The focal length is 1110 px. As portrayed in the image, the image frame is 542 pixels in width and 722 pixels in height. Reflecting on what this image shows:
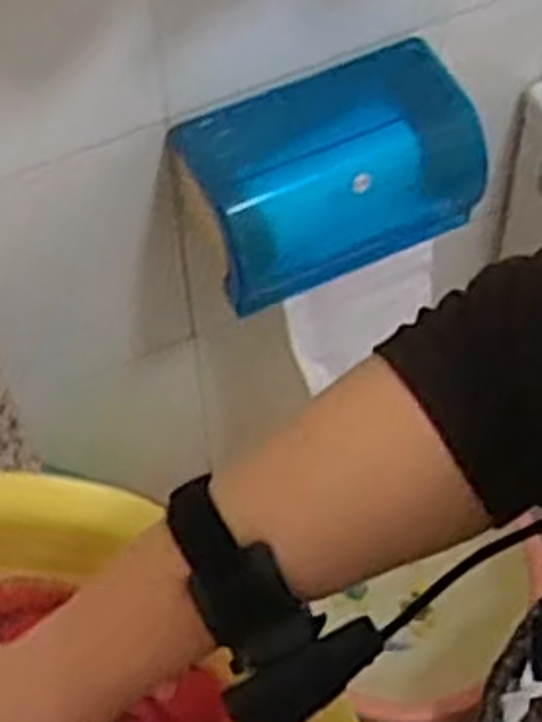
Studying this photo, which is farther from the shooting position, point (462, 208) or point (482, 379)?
point (462, 208)

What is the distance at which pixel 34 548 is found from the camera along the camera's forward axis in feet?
2.077

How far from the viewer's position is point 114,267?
1.087m

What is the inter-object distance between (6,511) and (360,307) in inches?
19.38

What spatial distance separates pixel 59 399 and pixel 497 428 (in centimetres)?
82.9

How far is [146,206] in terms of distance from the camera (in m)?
1.024

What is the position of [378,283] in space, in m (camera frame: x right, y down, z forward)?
(0.098, -0.071, 1.015)

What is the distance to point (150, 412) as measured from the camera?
1.247 meters

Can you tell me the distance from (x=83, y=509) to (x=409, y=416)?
25.4cm

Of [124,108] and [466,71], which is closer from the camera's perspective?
[124,108]

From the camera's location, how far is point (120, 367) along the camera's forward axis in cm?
119.4

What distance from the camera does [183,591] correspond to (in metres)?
0.442

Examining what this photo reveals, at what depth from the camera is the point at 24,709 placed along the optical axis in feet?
1.423

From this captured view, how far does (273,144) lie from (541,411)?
18.69 inches

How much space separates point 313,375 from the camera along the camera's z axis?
3.548 ft

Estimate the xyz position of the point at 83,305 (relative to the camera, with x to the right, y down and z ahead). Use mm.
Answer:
(-190, -57, 1121)

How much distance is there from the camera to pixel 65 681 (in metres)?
0.436

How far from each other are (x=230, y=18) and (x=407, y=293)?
1.077 feet

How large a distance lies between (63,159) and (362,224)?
270 millimetres

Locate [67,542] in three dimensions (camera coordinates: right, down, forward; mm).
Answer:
(-115, 102, 632)

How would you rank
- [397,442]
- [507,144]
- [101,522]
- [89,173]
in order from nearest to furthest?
[397,442], [101,522], [89,173], [507,144]

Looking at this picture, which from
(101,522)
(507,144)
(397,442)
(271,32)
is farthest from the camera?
(507,144)

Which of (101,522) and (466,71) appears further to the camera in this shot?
(466,71)
